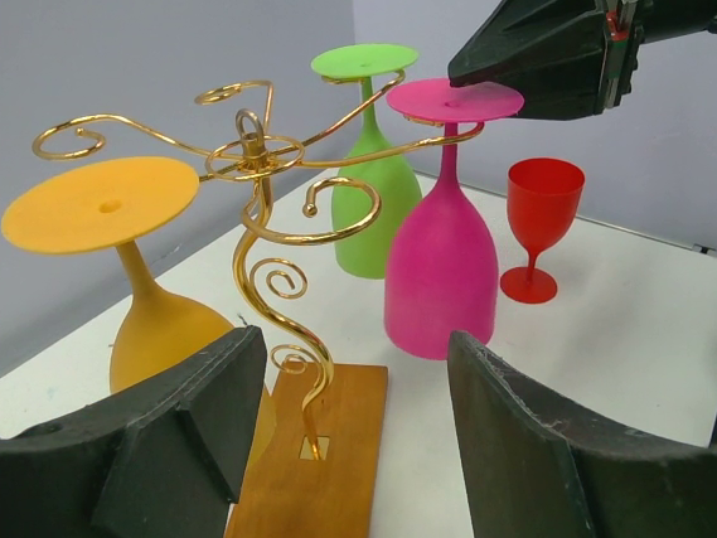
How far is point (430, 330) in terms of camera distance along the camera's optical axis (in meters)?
0.336

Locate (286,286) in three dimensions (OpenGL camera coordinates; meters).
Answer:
(-0.099, -0.025, -0.686)

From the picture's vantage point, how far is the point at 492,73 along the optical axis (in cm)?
26.2

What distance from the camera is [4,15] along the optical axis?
506 mm

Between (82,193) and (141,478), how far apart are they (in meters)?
0.173

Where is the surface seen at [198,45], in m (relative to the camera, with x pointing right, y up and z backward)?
(-0.219, 0.305, -0.683)

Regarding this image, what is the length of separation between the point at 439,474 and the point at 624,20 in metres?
0.389

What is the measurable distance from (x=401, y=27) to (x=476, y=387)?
0.892 m

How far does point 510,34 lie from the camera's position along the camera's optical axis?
26.4 centimetres

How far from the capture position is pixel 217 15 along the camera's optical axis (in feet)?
2.263

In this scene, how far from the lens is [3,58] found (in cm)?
51.7

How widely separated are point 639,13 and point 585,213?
25.27 inches

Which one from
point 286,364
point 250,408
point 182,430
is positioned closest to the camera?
point 182,430

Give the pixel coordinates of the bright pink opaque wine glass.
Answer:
(440, 270)

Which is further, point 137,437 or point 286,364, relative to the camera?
point 286,364

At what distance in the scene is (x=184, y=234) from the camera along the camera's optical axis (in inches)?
30.88

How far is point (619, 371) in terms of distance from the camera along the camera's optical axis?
21.06 inches

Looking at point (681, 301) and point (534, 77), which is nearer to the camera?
point (534, 77)
